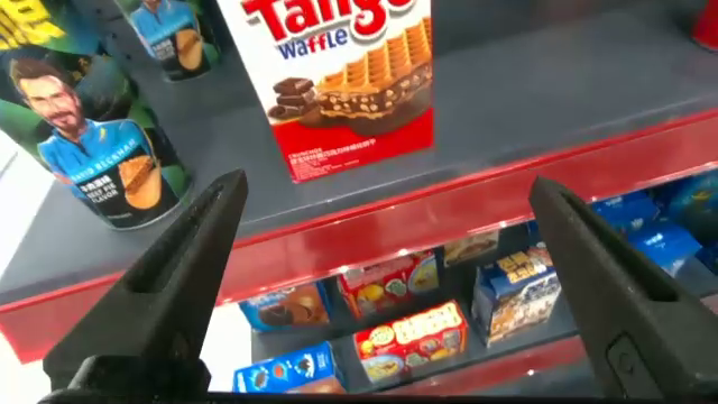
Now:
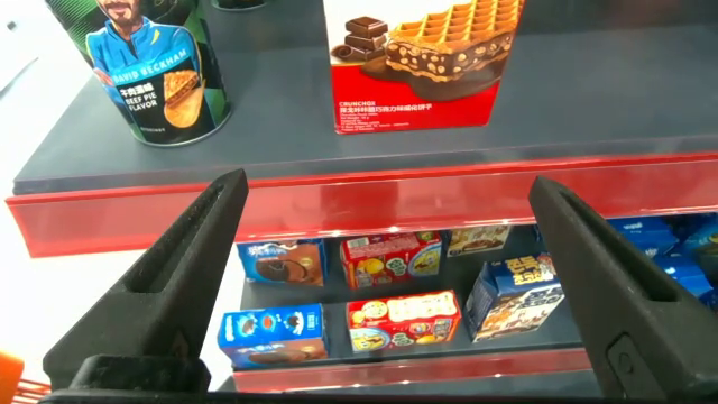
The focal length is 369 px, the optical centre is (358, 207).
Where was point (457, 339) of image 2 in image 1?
[470, 347]
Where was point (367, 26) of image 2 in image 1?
[293, 85]
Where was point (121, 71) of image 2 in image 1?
[77, 170]
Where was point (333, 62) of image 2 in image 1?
[272, 122]
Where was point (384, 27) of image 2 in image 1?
[309, 83]
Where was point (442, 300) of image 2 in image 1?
[446, 312]
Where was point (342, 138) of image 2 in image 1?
[301, 186]
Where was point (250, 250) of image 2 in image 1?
[251, 302]
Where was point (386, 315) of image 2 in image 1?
[394, 339]
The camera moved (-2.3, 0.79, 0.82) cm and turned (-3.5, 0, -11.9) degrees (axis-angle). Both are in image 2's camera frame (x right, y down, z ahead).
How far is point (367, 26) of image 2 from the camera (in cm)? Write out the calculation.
In image 1: (293, 85)
Lens distortion: small
With the camera's turn undone = (293, 85) rotated by (3.5, 0, 11.9) degrees = (321, 48)
Parallax in x = 321 − 367 = -46 px
Pixels from centre = 321 − 358 = -37 px
Depth = (focal length × move right − pixels from centre × move ahead) / parallax = (369 × (-2.3) − (-37) × 0.82) / (-46) = (-848.7 − (-30.34)) / (-46) = -818.36 / (-46) = 17.8 cm
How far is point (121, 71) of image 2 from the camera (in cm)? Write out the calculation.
In image 1: (77, 170)
Lens distortion: small
With the camera's turn undone = (77, 170) rotated by (3.5, 0, 11.9) degrees = (90, 89)
Parallax in x = 90 − 121 = -31 px
Pixels from centre = 90 − 358 = -268 px
Depth = (focal length × move right − pixels from centre × move ahead) / parallax = (369 × (-2.3) − (-268) × 0.82) / (-31) = (-848.7 − (-219.76)) / (-31) = -628.94 / (-31) = 20.3 cm
